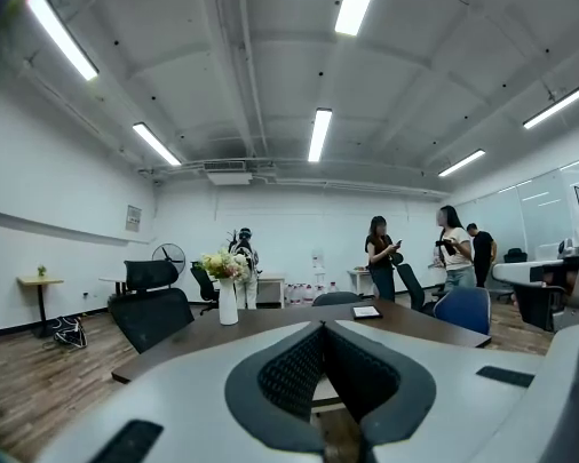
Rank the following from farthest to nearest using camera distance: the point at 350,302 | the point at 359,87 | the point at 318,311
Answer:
the point at 359,87
the point at 350,302
the point at 318,311

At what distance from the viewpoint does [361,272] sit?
320.5cm

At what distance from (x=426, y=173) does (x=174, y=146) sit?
5238 mm

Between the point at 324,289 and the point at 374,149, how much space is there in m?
3.429

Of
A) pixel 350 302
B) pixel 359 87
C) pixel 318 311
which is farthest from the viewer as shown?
pixel 359 87

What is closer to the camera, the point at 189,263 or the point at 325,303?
the point at 325,303

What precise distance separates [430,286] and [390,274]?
318.8cm

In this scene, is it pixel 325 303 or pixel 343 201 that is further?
pixel 343 201

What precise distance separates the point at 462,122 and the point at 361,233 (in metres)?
3.400

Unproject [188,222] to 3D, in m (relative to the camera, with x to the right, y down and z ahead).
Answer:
(-2.347, -0.221, 3.825)

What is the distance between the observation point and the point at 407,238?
3733mm

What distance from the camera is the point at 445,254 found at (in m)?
1.297

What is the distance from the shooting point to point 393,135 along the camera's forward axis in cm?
285.7

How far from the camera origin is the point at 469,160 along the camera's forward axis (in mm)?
2318

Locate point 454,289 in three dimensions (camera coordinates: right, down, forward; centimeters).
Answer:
(112.3, 40.4, 82.7)

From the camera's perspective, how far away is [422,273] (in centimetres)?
357.0

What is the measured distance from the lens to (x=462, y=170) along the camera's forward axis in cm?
333.6

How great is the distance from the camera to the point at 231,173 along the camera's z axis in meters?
3.312

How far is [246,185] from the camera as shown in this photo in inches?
156.37

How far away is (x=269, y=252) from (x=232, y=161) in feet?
6.418

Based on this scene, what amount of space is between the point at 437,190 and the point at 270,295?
531.5 centimetres

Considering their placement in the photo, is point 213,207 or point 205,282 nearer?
point 205,282

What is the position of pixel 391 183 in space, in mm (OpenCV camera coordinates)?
(2574, -1267, 3853)
